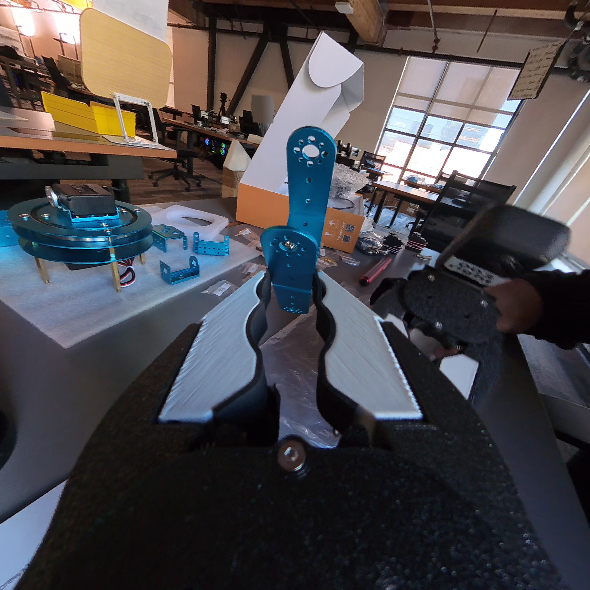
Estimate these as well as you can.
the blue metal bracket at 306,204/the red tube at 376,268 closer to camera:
The blue metal bracket
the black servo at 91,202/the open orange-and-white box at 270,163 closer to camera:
The black servo
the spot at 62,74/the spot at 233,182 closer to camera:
The spot at 233,182
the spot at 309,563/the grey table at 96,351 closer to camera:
The spot at 309,563
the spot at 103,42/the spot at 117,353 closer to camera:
The spot at 117,353
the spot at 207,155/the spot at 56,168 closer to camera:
The spot at 56,168
